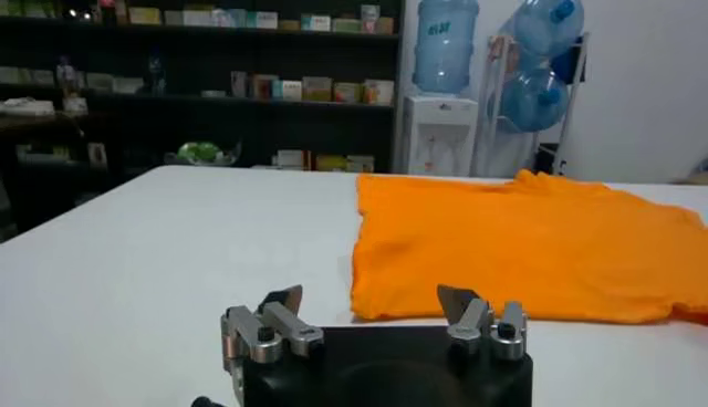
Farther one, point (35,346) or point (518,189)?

point (518,189)

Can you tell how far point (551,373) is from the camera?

275 mm

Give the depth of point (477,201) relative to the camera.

598 mm

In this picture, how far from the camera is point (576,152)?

2077 mm

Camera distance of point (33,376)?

262 mm

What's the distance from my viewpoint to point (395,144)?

1952 mm

